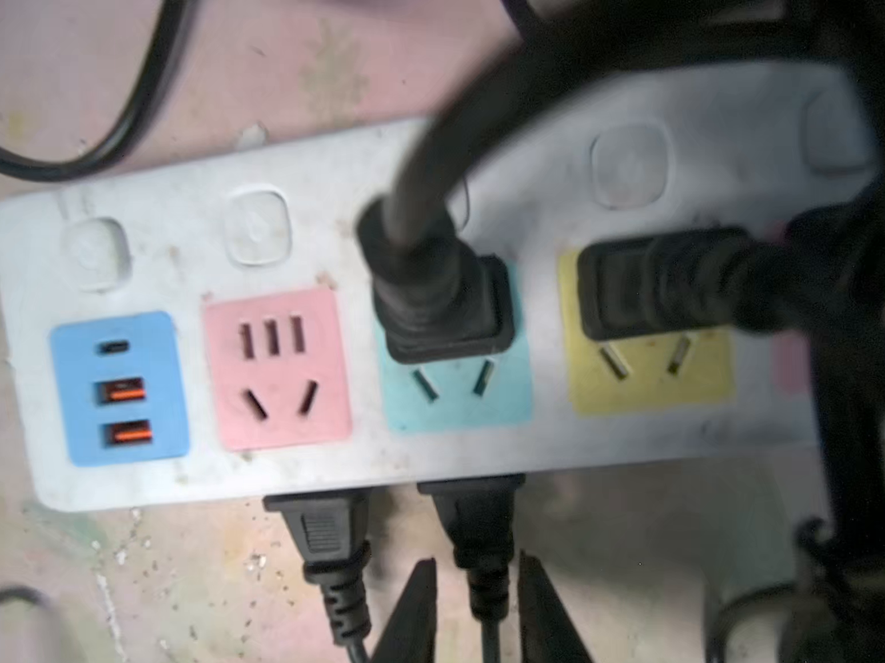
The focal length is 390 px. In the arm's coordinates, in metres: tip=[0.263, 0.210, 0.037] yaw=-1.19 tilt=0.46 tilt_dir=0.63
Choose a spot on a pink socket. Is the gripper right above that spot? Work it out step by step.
Pink socket: pixel (275, 368)
Going straight down, the gripper lands at: (470, 563)
Error right in the image ≈ -0.045 m
Error up in the image ≈ 0.047 m
Image right, in the arm's axes = (cos(yaw), sin(yaw)) = (cos(-1.19), sin(-1.19)) = (0.372, -0.928)
Image up, in the arm's axes = (-sin(yaw), cos(yaw)) = (0.928, 0.372)
Move = error right × image right + error up × image up = -0.045 × (0.372, -0.928) + 0.047 × (0.928, 0.372) = (0.027, 0.059) m
Target = tip + move = (0.263, 0.210) + (0.027, 0.059) = (0.290, 0.269) m
Length of the move = √(0.027² + 0.059²) = 0.065 m
Lined up (within 0.02 m)? 0.065 ≥ 0.02, so no
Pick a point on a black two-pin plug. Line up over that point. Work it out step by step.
Black two-pin plug: pixel (474, 510)
Going straight down, the gripper lands at: (470, 563)
Error right in the image ≈ 0.001 m
Error up in the image ≈ 0.014 m
Image right, in the arm's axes = (cos(yaw), sin(yaw)) = (cos(-1.19), sin(-1.19)) = (0.372, -0.928)
Image up, in the arm's axes = (-sin(yaw), cos(yaw)) = (0.928, 0.372)
Move = error right × image right + error up × image up = 0.001 × (0.372, -0.928) + 0.014 × (0.928, 0.372) = (0.013, 0.004) m
Target = tip + move = (0.263, 0.210) + (0.013, 0.004) = (0.276, 0.214) m
Length of the move = √(0.013² + 0.004²) = 0.014 m
Lined up before the move (within 0.02 m)? 0.014 < 0.02, so yes
